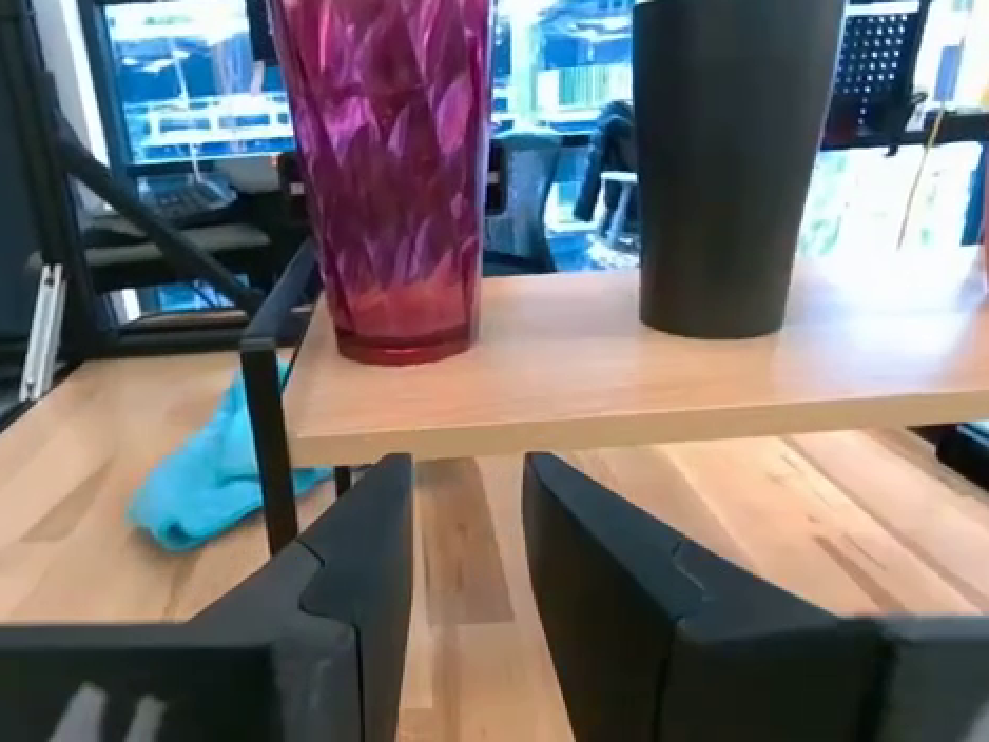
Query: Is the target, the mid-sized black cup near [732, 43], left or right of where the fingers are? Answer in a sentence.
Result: To bring the tool in line with the mid-sized black cup near [732, 43], nudge it right.
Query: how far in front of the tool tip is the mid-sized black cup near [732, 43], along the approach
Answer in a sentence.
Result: Measured along the approach axis, the fingertips are short of the mid-sized black cup near [732, 43] by 16.1cm.
